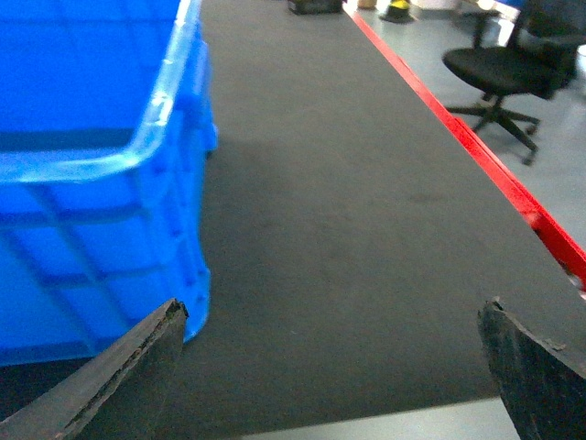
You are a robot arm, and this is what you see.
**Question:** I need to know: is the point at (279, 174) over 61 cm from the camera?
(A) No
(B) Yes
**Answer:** (A) No

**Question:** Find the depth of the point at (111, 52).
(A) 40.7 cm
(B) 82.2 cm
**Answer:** (A) 40.7 cm

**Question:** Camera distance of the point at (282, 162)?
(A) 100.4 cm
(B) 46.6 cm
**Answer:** (B) 46.6 cm

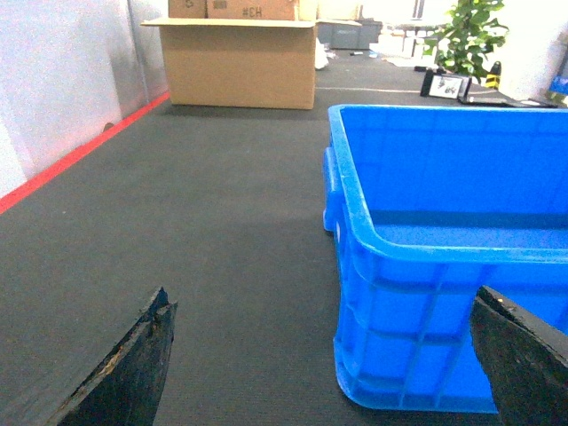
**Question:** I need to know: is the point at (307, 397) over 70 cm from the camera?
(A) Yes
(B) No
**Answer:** (B) No

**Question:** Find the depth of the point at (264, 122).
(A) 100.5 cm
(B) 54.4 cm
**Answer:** (A) 100.5 cm

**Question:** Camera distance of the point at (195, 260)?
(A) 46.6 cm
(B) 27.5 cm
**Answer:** (A) 46.6 cm

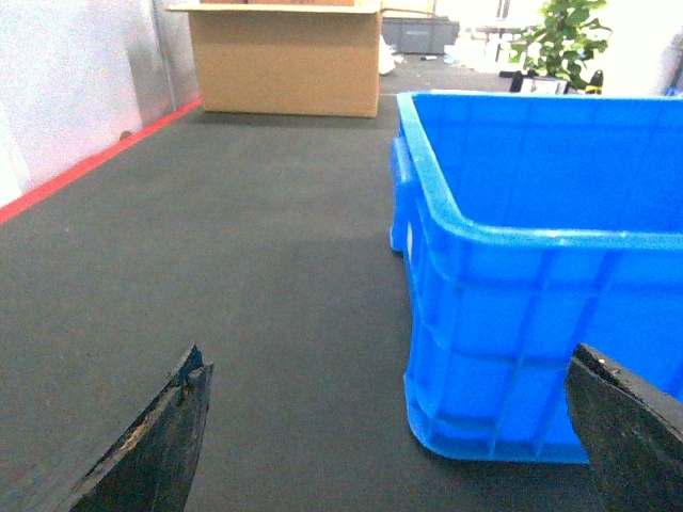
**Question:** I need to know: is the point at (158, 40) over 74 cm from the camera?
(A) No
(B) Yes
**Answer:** (B) Yes

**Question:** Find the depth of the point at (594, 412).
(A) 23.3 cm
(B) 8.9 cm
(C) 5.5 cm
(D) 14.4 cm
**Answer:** (B) 8.9 cm

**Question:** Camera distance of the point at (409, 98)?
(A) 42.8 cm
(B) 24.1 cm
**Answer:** (A) 42.8 cm

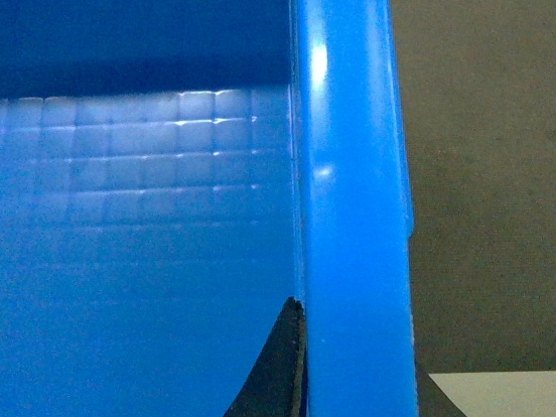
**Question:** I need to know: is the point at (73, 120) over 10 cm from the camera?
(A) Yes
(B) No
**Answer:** (A) Yes

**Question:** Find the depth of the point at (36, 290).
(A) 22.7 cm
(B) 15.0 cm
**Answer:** (A) 22.7 cm

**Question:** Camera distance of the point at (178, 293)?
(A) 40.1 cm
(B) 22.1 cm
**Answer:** (B) 22.1 cm

